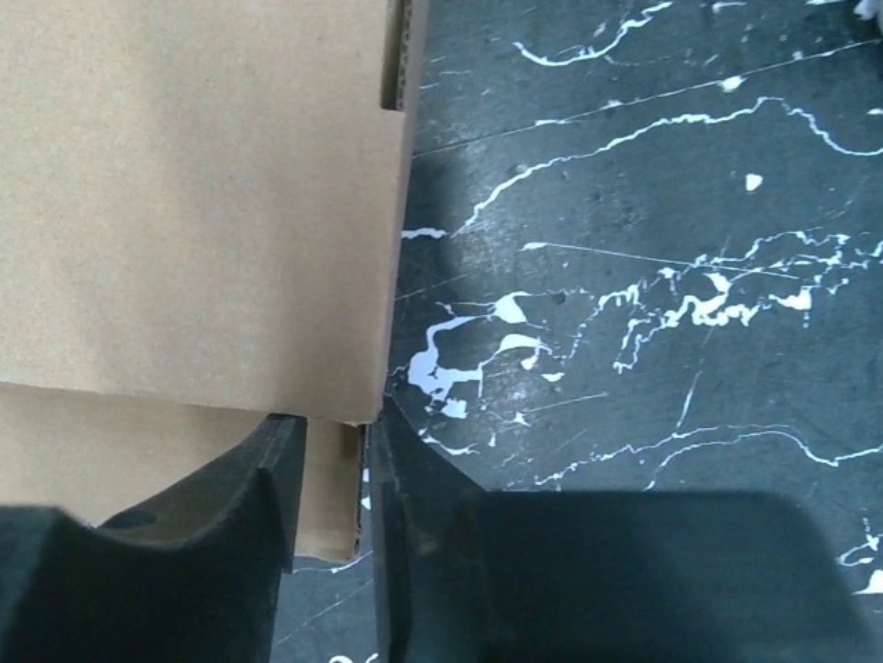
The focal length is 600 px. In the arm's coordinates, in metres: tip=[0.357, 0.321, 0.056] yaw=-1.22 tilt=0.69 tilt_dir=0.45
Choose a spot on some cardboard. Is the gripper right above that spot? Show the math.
Cardboard: at (94, 178)
Where the gripper would land: (347, 374)
Error right in the image ≈ -0.042 m
Error up in the image ≈ 0.054 m
Image right, in the arm's axes = (cos(yaw), sin(yaw)) = (cos(-1.22), sin(-1.22)) = (0.344, -0.939)
Image up, in the arm's axes = (-sin(yaw), cos(yaw)) = (0.939, 0.344)
Move = error right × image right + error up × image up = -0.042 × (0.344, -0.939) + 0.054 × (0.939, 0.344) = (0.036, 0.058) m
New position = tip + move = (0.357, 0.321) + (0.036, 0.058) = (0.393, 0.379) m
Distance to move = √(0.036² + 0.058²) = 0.068 m
Lined up (within 0.02 m)? 0.068 ≥ 0.02, so no
